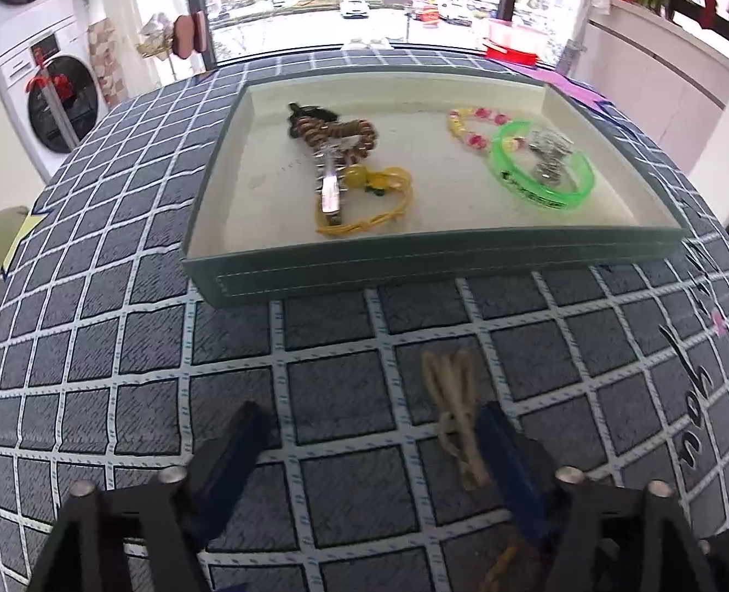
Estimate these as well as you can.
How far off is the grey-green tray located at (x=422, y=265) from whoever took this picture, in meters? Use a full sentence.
Relative to the camera, the grey-green tray located at (x=422, y=265) sits at a depth of 0.14 m.
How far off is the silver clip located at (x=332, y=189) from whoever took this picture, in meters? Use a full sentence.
Relative to the camera, the silver clip located at (x=332, y=189) sits at a depth of 0.17 m.
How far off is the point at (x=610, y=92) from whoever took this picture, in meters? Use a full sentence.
Relative to the camera, the point at (x=610, y=92) sits at a depth of 1.23 m.
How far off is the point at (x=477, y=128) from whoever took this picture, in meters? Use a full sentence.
Relative to the camera, the point at (x=477, y=128) sits at a depth of 0.24 m.
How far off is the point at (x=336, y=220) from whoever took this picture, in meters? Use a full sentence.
Relative to the camera, the point at (x=336, y=220) sits at a depth of 0.17 m.
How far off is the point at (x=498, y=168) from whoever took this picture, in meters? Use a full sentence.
Relative to the camera, the point at (x=498, y=168) sits at a depth of 0.19 m.
